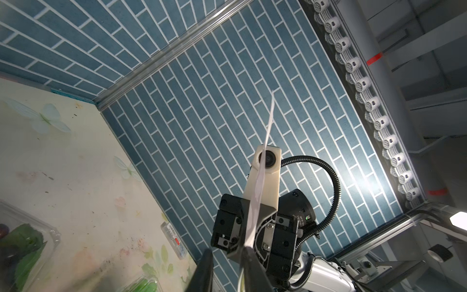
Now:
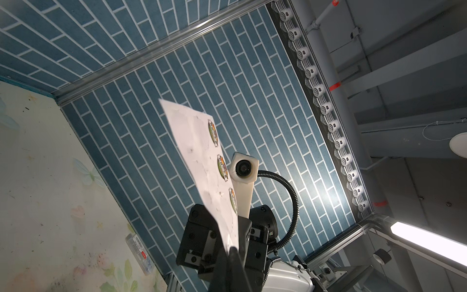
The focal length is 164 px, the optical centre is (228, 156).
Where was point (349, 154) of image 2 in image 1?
[393, 134]
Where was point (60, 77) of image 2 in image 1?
[98, 84]
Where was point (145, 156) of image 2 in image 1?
[173, 150]
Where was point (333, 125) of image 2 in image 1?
[372, 103]
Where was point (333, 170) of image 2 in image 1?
[373, 154]
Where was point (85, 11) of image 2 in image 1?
[113, 20]
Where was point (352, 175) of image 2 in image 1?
[398, 159]
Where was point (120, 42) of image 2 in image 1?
[144, 45]
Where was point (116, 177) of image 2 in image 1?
[149, 171]
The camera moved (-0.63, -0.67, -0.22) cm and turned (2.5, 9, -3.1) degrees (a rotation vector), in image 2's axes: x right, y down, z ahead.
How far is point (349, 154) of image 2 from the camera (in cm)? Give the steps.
Same point in image 1: (393, 134)
Lens distortion: small
Without the rotation = (393, 134) rotated by (-2.5, -9, 3.1) degrees = (348, 151)
Parallax in y = 151 - 154 = -3 px, too small to triangulate
Estimated depth ≈ 73.5 cm
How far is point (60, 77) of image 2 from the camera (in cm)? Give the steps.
Same point in image 1: (98, 84)
Lens distortion: small
Without the rotation = (98, 84) rotated by (-2.5, -9, 3.1) degrees = (58, 74)
Parallax in y = 74 - 77 = -3 px, too small to triangulate
Estimated depth ≈ 49.9 cm
